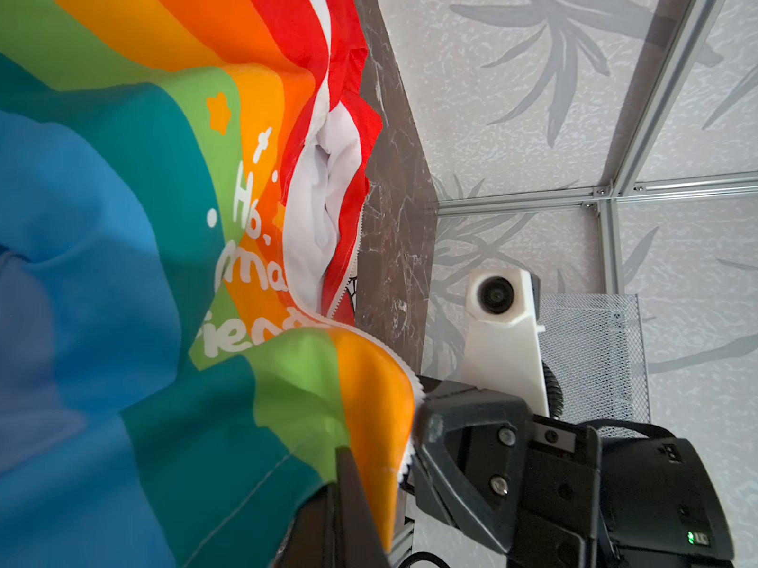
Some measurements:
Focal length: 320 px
the zipper teeth at (343, 294) offset left or right of the gripper (centimeters; count left as positive):
-1.4
the zipper teeth at (343, 294) forward offset from the jaw tips along the gripper's axis (centimeters):
23.7
